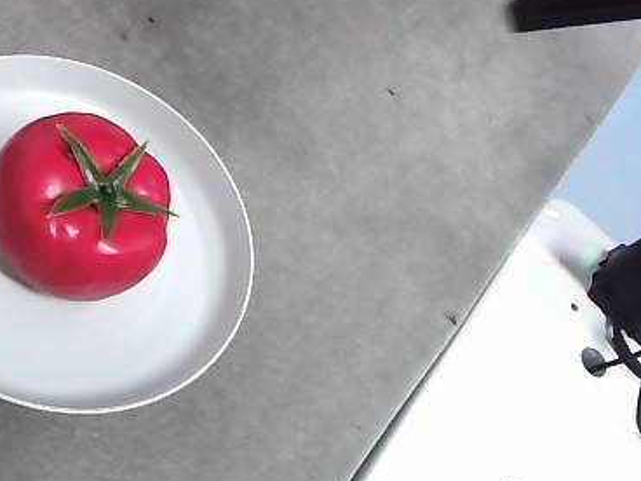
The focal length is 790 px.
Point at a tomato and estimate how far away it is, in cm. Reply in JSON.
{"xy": [77, 199], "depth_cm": 33.4}
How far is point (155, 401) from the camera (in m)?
0.376
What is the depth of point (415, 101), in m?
0.534
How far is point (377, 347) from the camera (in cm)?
44.1
